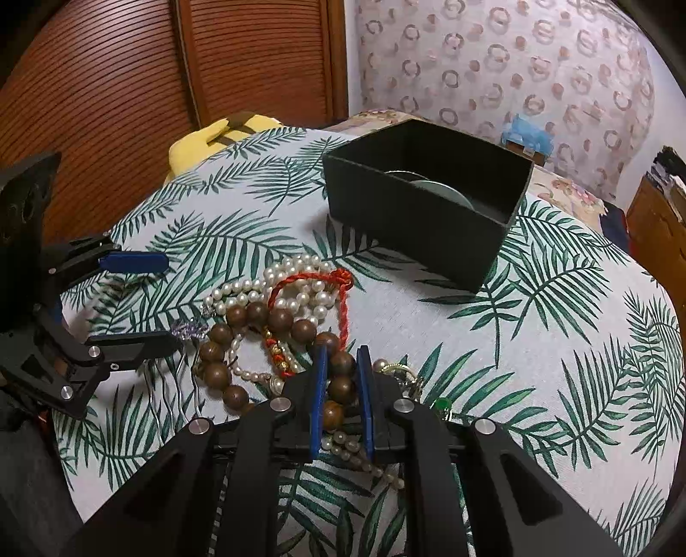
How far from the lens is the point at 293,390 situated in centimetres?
9.0

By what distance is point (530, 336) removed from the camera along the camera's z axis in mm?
131

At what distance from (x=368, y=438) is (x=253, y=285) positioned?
0.404 feet

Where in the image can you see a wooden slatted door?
(128, 86)

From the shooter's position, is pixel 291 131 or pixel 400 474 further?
pixel 291 131

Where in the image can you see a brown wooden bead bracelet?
(274, 319)

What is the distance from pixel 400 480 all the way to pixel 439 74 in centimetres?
219.7

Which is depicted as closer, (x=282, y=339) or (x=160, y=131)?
(x=282, y=339)

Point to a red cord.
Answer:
(344, 318)

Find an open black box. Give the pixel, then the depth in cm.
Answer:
(428, 205), 13.4 cm

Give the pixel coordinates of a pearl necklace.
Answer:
(296, 282)

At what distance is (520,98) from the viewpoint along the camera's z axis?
3.718 feet

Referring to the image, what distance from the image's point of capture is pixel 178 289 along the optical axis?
173 mm

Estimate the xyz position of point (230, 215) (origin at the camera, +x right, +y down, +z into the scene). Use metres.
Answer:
(-0.104, -0.069, 0.225)

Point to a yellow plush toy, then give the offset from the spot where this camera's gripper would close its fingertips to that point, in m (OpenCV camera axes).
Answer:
(214, 136), offset (-0.337, -0.438, 0.426)

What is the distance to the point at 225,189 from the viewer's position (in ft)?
0.853

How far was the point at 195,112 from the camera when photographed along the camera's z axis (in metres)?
0.647

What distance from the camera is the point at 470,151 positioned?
7.72 inches

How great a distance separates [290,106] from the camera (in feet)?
3.095

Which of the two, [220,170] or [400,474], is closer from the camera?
[400,474]

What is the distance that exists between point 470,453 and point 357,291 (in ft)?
0.378

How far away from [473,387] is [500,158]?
0.190 metres

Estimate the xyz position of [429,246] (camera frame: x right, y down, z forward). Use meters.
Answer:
(0.054, -0.026, 0.155)
